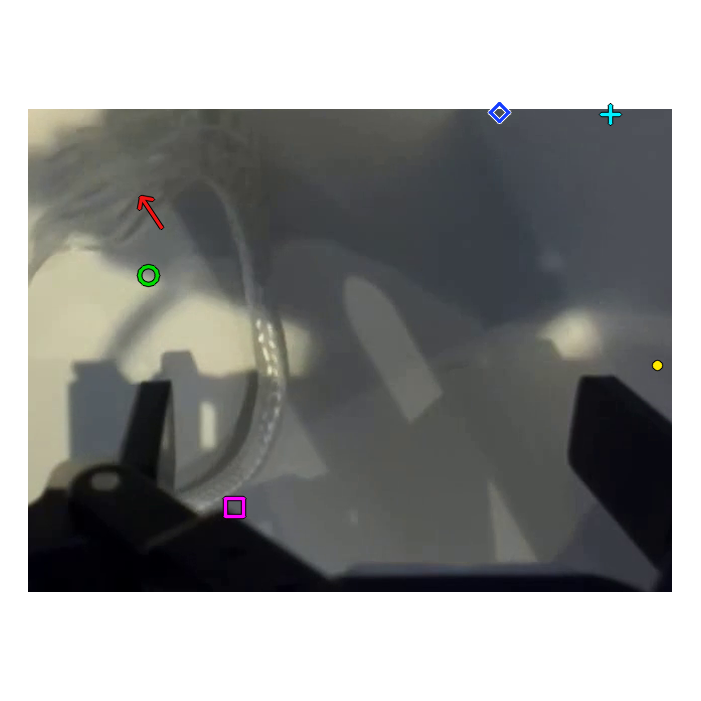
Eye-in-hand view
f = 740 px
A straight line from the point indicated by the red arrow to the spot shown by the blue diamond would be 9.1 cm long.
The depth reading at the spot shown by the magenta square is 19.3 cm.
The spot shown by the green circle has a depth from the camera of 18.2 cm.
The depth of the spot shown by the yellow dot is 19.6 cm.
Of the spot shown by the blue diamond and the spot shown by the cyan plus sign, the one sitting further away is the spot shown by the blue diamond.
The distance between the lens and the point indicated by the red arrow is 17.9 cm.
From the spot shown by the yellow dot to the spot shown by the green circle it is 12.9 cm.
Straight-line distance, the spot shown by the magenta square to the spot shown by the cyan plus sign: 12.7 cm.
